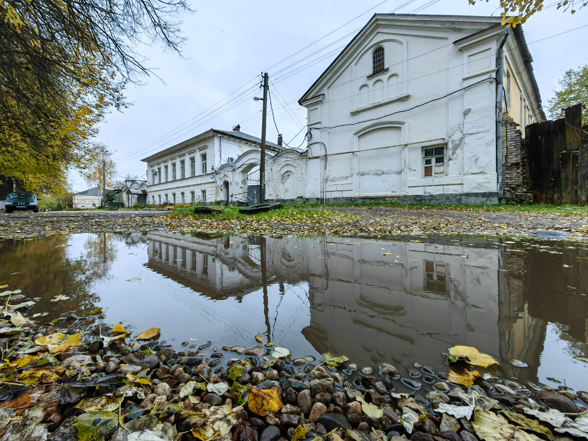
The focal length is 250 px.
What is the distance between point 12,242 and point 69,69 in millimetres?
3673

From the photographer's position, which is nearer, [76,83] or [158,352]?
[158,352]

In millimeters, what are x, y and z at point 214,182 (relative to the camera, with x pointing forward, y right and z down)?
(23438, -7523, -3588)

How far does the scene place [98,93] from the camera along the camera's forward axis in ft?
22.1

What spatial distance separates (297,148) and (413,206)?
29.4 feet

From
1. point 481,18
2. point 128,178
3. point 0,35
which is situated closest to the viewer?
point 0,35

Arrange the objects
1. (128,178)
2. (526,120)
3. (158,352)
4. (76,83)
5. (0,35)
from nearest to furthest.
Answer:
1. (158,352)
2. (0,35)
3. (76,83)
4. (526,120)
5. (128,178)

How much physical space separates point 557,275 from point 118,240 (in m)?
7.05

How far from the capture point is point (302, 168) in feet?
56.0

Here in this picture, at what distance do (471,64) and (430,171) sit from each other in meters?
4.98

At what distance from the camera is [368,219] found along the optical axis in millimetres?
8078

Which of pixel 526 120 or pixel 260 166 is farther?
pixel 526 120

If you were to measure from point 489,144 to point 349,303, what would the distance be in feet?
41.9

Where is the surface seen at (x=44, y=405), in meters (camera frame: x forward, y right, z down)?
(0.93, -0.94, 0.69)

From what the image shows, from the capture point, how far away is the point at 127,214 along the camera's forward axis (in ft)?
49.9

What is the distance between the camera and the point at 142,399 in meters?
1.02

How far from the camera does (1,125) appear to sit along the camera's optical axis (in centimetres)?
583

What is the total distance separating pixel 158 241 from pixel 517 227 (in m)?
8.09

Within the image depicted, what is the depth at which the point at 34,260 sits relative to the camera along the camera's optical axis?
3.44 m

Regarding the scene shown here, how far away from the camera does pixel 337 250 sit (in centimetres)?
404

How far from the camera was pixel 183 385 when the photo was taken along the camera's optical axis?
1.10 meters

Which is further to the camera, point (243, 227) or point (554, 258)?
point (243, 227)

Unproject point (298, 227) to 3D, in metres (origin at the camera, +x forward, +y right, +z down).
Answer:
(6.89, 0.13, 0.20)
